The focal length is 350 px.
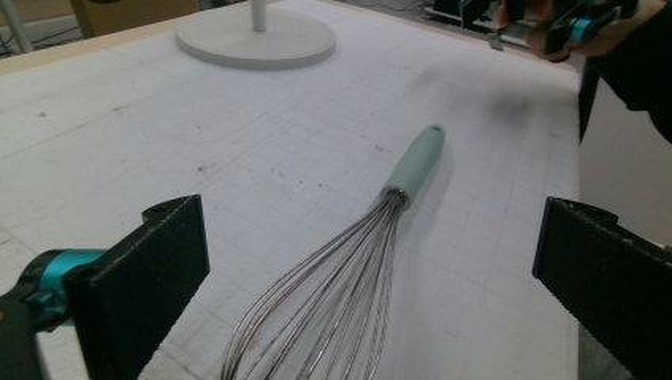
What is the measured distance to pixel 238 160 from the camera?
0.266 metres

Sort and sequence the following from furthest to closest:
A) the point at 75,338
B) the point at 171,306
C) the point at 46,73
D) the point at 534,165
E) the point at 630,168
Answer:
the point at 630,168, the point at 46,73, the point at 534,165, the point at 75,338, the point at 171,306

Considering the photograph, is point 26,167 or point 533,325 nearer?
point 533,325

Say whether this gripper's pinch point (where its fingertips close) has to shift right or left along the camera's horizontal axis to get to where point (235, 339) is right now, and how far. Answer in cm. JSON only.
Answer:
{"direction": "left", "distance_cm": 5.8}

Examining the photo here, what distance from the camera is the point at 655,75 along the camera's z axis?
14.11 inches

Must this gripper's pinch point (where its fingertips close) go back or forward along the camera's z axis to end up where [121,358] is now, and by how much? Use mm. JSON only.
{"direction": "back", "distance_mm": 53}

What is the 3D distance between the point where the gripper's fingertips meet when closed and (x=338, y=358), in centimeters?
8.8

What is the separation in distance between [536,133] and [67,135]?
42.8 cm

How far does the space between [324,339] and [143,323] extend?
0.386ft

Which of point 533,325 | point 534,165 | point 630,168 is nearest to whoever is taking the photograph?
point 533,325

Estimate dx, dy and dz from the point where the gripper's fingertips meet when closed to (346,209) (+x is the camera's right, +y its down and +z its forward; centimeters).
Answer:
(-0.3, 0.6, 12.6)

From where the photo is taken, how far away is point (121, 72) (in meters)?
0.353

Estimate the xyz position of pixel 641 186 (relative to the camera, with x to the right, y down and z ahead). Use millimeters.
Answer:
(1158, -16, 1297)

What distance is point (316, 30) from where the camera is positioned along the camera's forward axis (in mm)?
478

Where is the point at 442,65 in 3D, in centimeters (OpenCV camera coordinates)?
(14.7, -17.1, 47.1)

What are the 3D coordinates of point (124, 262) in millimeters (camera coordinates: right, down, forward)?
(-38, 13, 62)

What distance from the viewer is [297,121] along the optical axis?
12.60 inches

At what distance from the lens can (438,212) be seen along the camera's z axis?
0.814 ft

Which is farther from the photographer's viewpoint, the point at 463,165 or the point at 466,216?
the point at 463,165

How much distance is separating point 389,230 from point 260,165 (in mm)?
110

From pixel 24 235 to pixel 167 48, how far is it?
294mm

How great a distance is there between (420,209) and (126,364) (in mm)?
212

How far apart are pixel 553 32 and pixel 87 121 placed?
388 millimetres

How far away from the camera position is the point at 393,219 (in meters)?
0.228

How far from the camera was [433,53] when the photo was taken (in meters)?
0.508

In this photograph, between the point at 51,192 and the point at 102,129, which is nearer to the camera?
the point at 51,192

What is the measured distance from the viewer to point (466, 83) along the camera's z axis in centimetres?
43.7
